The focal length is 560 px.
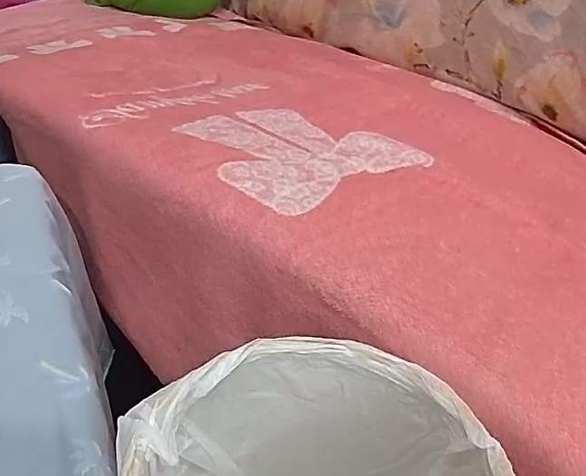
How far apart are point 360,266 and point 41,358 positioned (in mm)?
257

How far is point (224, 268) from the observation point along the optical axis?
1.645ft

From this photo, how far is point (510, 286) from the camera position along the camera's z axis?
47.0cm

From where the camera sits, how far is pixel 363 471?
1.416 ft

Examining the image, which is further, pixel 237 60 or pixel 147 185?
pixel 237 60

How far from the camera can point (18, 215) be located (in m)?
0.52

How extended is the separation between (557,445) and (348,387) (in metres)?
0.16

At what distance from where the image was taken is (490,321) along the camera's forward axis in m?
0.42

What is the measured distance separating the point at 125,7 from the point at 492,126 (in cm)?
88.2

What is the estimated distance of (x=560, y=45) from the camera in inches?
33.13

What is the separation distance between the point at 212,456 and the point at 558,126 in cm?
83.8

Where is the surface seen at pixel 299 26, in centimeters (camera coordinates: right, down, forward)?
(2.4, -49.1, 123.3)

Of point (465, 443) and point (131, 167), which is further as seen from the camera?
point (131, 167)

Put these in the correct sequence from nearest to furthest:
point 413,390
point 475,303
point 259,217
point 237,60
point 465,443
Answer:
point 465,443 < point 413,390 < point 475,303 < point 259,217 < point 237,60

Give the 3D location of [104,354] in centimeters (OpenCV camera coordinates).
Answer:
(-22.6, 13.6, 63.4)

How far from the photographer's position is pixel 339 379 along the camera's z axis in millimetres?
409

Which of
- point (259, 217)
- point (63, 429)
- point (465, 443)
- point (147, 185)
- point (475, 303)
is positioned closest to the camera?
point (63, 429)

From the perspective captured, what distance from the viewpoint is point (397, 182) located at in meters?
0.60

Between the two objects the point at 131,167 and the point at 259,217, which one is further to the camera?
the point at 131,167

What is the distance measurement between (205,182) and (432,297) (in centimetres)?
23.6

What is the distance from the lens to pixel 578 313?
45.5 cm

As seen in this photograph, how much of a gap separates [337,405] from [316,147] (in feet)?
1.06

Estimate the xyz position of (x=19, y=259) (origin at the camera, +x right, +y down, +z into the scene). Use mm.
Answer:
(-240, 12, 454)
